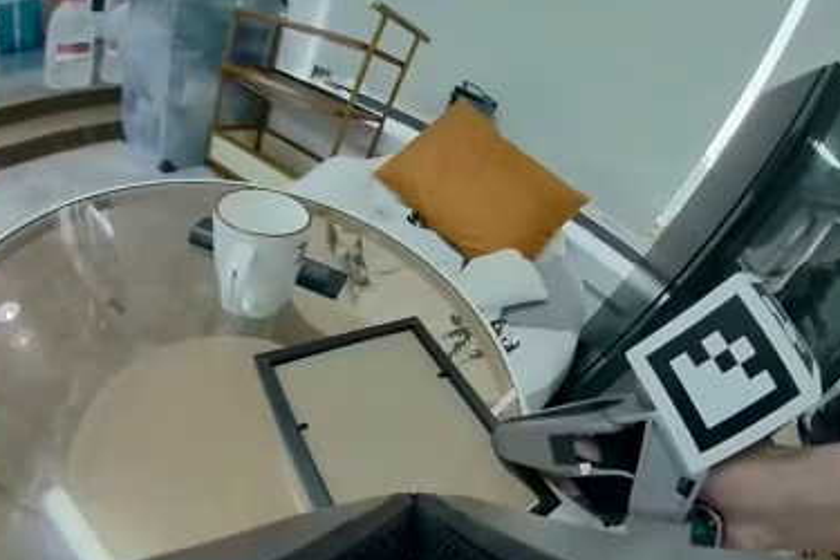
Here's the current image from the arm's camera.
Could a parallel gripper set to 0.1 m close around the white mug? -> Yep.
